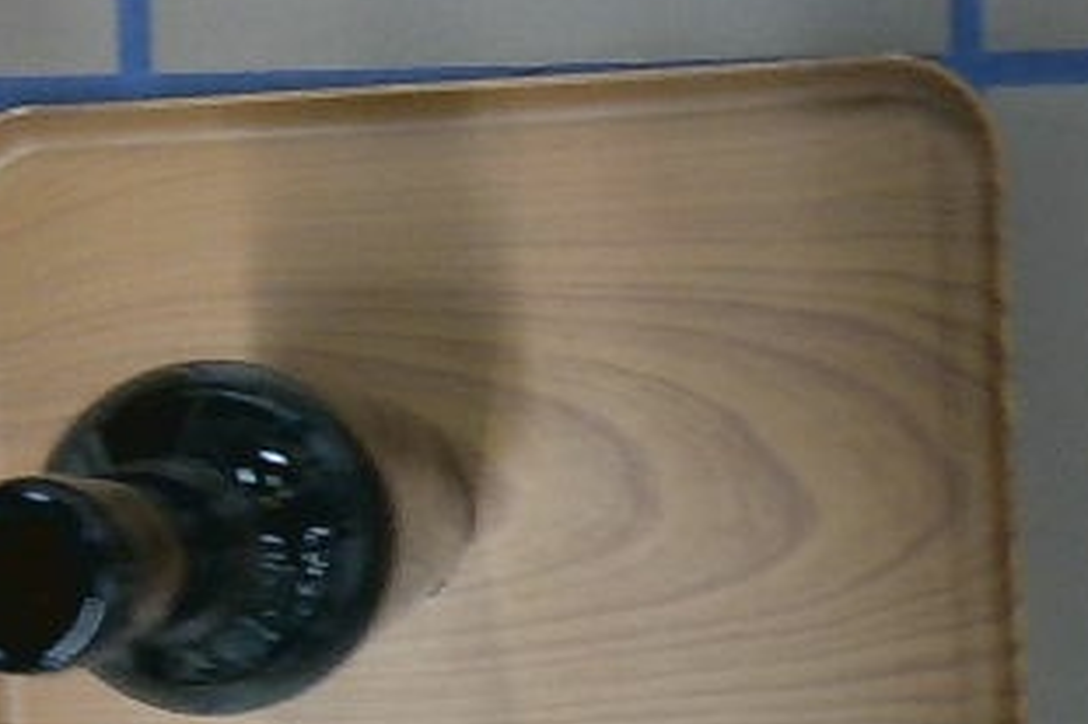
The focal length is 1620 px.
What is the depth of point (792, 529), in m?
0.481
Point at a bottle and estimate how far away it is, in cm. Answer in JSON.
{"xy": [215, 540], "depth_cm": 28.2}
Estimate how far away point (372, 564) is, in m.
0.325
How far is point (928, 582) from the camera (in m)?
0.483
